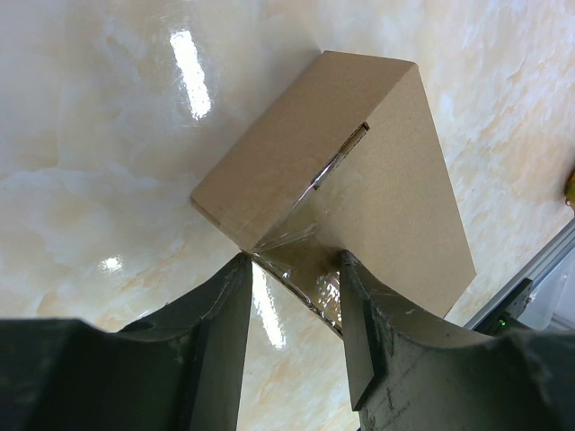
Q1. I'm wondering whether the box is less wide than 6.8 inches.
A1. yes

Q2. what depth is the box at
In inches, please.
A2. 4.9

